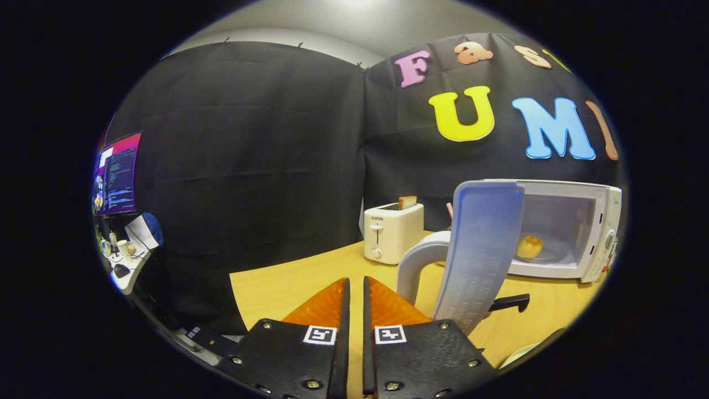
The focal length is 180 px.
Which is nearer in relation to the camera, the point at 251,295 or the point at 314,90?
the point at 251,295

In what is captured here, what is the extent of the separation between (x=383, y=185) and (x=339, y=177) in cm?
24.1

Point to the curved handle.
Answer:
[414, 264]

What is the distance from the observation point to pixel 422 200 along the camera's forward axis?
0.814m

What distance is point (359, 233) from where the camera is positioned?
40.86 inches

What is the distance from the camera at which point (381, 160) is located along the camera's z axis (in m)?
0.973

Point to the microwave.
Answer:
[598,222]

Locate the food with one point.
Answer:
(530, 245)

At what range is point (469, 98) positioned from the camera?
1.857 feet

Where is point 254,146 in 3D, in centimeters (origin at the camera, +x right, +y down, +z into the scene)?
(-45.1, -27.9, 70.5)

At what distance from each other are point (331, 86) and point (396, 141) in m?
0.571

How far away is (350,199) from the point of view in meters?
0.998

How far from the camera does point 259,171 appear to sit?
2.400 feet

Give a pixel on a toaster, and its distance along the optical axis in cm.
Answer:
(391, 233), 44.0 cm

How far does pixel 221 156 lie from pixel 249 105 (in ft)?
1.002

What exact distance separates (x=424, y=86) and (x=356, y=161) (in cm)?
62.8

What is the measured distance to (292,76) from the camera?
75.9cm

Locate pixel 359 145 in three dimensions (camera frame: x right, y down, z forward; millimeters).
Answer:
(29, -364, 1023)

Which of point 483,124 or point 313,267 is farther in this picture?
point 483,124

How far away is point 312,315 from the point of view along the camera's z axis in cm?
8.3

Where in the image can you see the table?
(288, 284)

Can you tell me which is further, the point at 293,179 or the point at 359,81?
the point at 359,81
